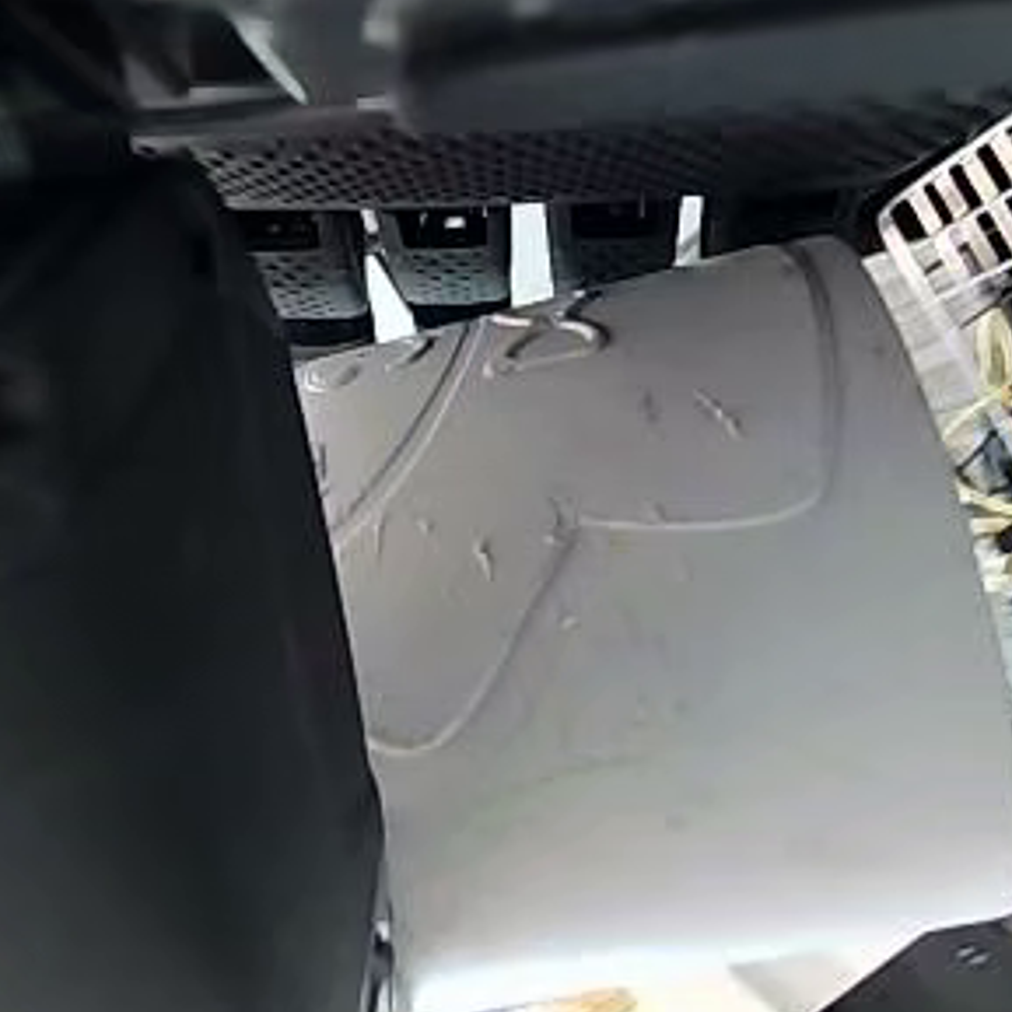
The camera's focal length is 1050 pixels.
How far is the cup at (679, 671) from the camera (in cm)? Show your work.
Physical size ≈ 5.8 cm
Endpoints: (612, 288), (731, 961)
Size in pixels = √((731 − 612)² + (961 − 288)²) = 683 px
Distance = focal length × physical size ÷ size in pixels = 1050 × 5.8 ÷ 683 = 8.9 cm
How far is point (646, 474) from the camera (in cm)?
8.6
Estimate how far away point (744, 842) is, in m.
0.083
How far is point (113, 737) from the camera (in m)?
0.050
